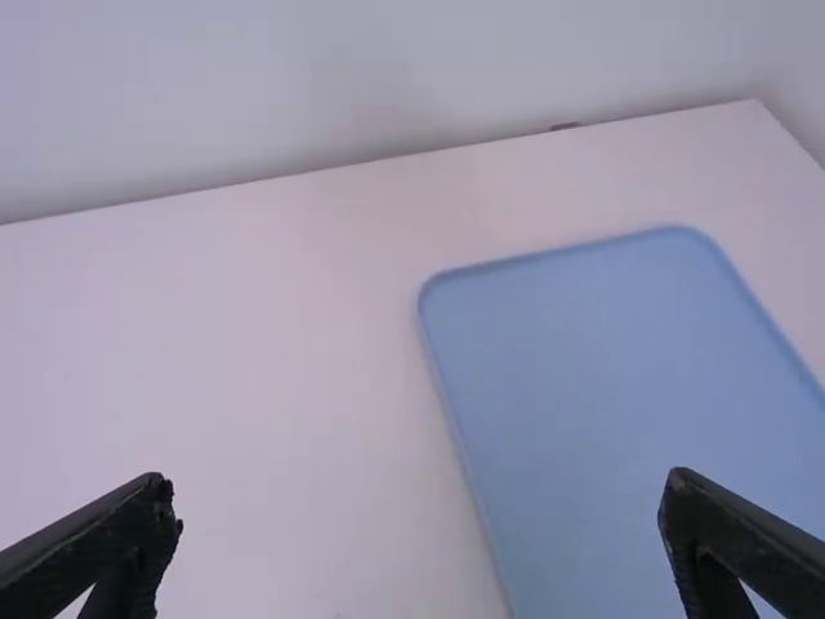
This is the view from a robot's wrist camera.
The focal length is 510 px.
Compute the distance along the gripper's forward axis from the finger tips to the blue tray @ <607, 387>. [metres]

0.237 meters

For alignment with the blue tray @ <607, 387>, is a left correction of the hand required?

no

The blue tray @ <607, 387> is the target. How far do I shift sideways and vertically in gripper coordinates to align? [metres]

right 0.139 meters, down 0.134 meters

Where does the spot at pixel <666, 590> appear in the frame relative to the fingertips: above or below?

below

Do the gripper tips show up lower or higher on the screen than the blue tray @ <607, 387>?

lower

